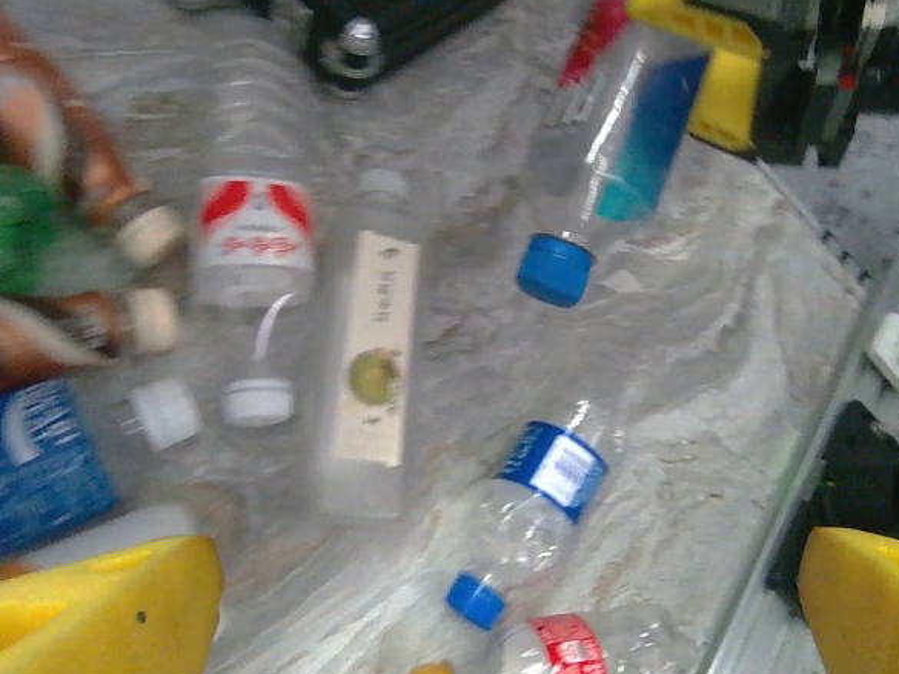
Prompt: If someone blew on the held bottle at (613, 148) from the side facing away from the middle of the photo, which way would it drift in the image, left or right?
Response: left

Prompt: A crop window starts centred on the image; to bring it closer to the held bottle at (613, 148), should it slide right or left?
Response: right

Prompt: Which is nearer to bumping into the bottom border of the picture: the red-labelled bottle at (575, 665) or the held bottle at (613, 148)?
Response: the red-labelled bottle

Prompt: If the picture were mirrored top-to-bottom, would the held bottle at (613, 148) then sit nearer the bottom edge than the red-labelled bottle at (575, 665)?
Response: yes

